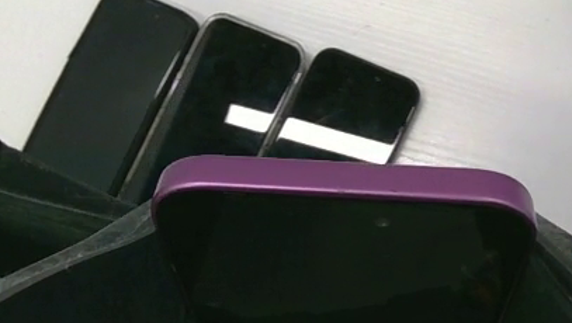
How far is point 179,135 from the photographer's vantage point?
0.391 m

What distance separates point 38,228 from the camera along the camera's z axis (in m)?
0.164

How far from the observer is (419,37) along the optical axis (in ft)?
1.199

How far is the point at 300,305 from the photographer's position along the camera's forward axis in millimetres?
126

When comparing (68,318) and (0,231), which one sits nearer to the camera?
(68,318)

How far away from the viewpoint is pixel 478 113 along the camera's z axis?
348 mm

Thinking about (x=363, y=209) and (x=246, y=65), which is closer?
(x=363, y=209)

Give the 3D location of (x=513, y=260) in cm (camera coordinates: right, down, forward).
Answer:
(4.2, 1.8, 10.9)

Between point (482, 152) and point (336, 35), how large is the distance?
117mm

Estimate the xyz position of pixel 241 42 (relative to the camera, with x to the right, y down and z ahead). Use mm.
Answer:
(-27, -75, 388)

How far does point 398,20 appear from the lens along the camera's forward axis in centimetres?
37.1

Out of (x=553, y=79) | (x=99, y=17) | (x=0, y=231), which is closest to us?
(x=0, y=231)

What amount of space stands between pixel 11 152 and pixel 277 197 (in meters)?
0.103

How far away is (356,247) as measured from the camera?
112 mm

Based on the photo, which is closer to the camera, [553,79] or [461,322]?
[461,322]

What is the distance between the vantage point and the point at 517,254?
10.8 cm

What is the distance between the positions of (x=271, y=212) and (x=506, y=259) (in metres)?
0.044

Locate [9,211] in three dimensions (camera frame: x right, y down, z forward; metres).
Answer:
(-0.070, 0.013, 0.165)

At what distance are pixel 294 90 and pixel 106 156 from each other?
0.421 feet

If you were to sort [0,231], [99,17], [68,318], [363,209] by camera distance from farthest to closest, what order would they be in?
[99,17], [0,231], [363,209], [68,318]

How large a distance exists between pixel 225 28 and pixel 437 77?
5.45 inches

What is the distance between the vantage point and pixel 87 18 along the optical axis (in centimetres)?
43.1

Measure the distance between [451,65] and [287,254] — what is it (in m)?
0.273
